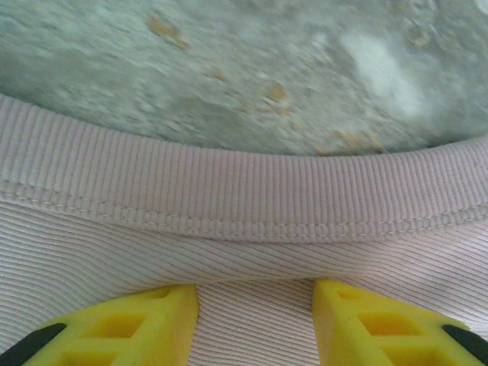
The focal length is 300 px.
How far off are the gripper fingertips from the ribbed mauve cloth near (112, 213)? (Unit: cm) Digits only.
4.8

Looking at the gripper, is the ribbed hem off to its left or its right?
left

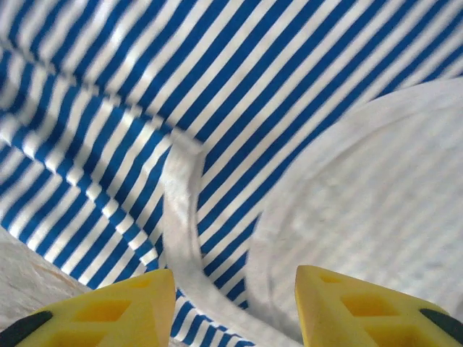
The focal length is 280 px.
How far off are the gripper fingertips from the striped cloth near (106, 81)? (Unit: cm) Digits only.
9.7

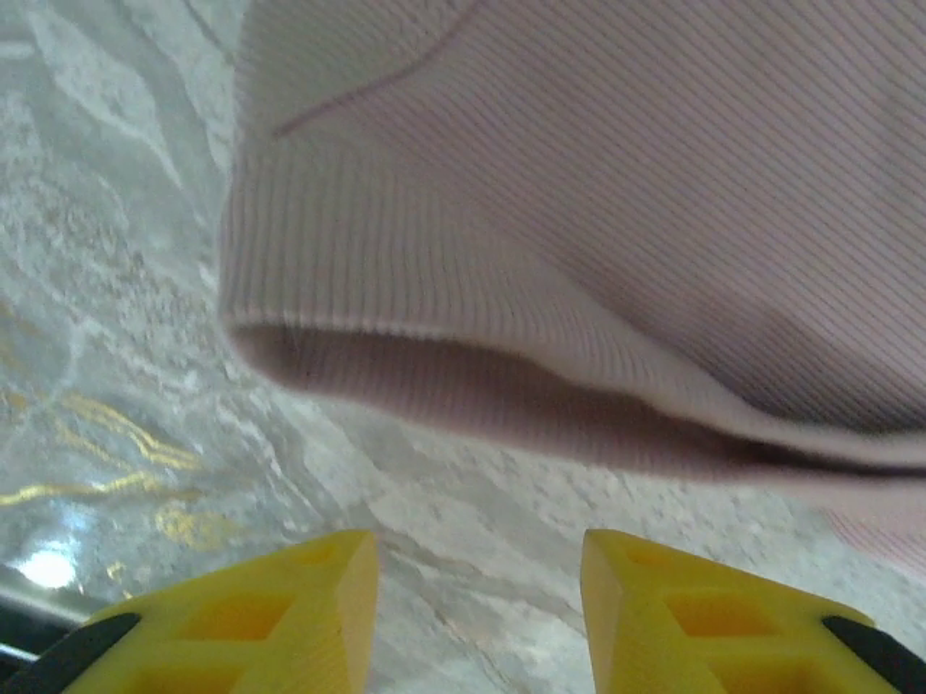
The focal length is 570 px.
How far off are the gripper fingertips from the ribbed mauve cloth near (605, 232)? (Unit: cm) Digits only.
6.1

